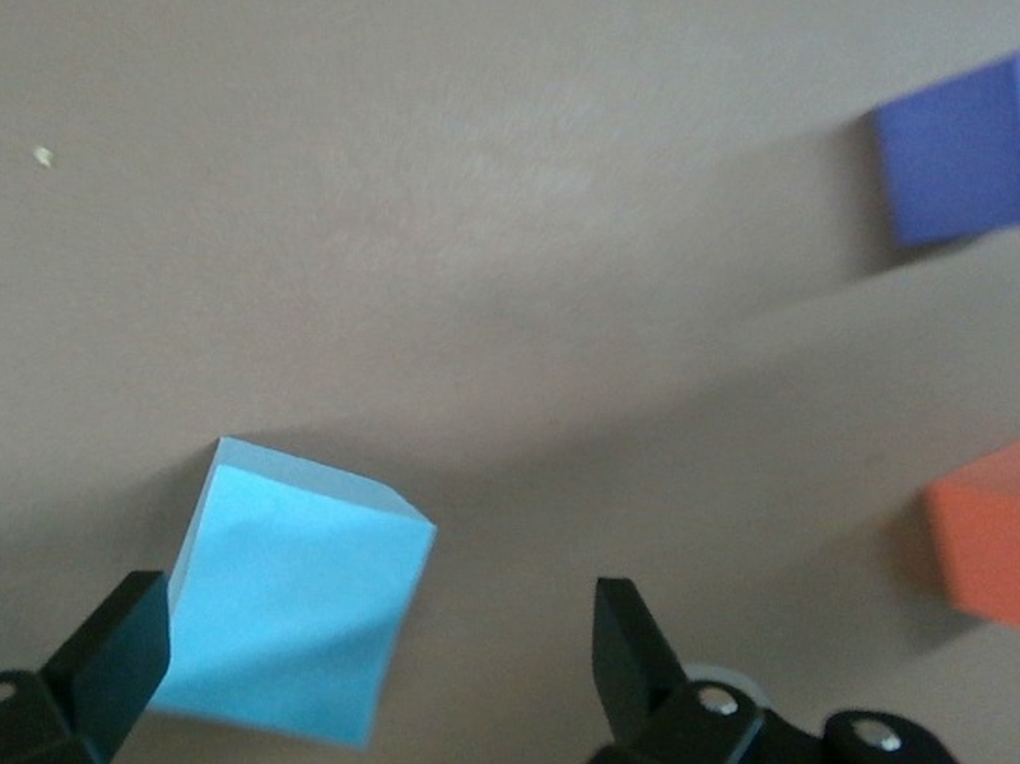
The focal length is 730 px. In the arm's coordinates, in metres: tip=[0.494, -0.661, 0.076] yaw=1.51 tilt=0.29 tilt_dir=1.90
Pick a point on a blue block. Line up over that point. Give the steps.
Blue block: at (292, 609)
Spot straight below the gripper: (364, 589)
Gap right in the picture ≈ -0.019 m
Gap up in the picture ≈ -0.003 m
Picture right, in the arm's axes = (cos(yaw), sin(yaw)) = (cos(1.51), sin(1.51)) = (0.061, 0.998)
Picture up, in the arm's axes = (-sin(yaw), cos(yaw)) = (-0.998, 0.061)
Move = gap right × picture right + gap up × picture up = -0.019 × (0.061, 0.998) + (-0.003) × (-0.998, 0.061) = (0.002, -0.019) m
Target = tip + move = (0.494, -0.661) + (0.002, -0.019) = (0.496, -0.680) m
Distance to move = √(0.002² + (-0.019)²) = 0.019 m
Lined up to begin with (within 0.02 m)? 0.019 < 0.02, so yes
